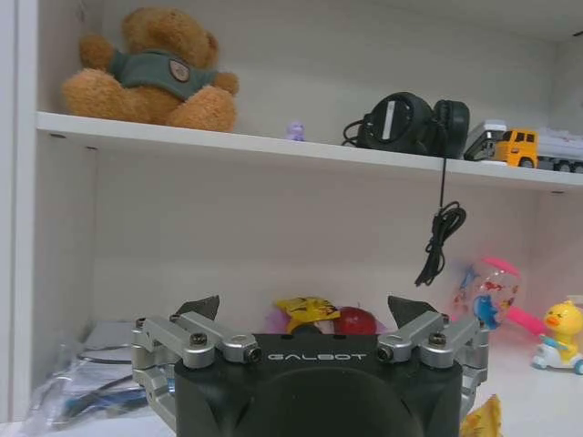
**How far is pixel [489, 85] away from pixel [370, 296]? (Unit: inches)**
Approximately 21.1 inches.

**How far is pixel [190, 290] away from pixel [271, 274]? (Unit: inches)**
Approximately 6.1 inches.

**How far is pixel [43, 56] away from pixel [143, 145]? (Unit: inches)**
Approximately 5.3 inches.

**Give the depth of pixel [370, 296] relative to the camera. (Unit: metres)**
Approximately 0.758 metres.

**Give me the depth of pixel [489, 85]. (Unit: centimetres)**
Approximately 77.9 centimetres.

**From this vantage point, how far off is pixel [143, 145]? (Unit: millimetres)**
Approximately 458 millimetres.

